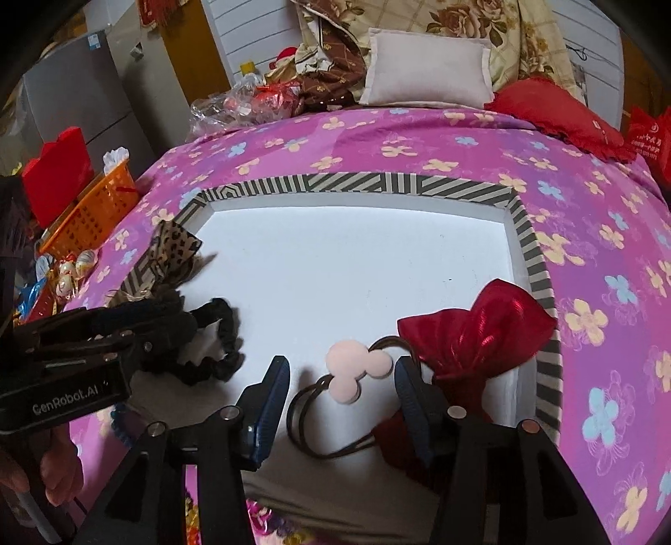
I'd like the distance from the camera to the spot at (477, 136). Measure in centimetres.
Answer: The distance from the camera to the spot at (477, 136) is 31.3 centimetres.
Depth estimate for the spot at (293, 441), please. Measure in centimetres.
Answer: Along the camera's viewing axis, the spot at (293, 441) is 12.1 centimetres out.
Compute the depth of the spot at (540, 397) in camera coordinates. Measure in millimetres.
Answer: The spot at (540, 397) sits 85 millimetres from the camera.
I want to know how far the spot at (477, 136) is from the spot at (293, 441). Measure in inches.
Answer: In the real scene, the spot at (477, 136) and the spot at (293, 441) are separated by 18.1 inches, point to point.
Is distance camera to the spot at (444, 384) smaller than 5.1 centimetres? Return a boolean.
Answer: false
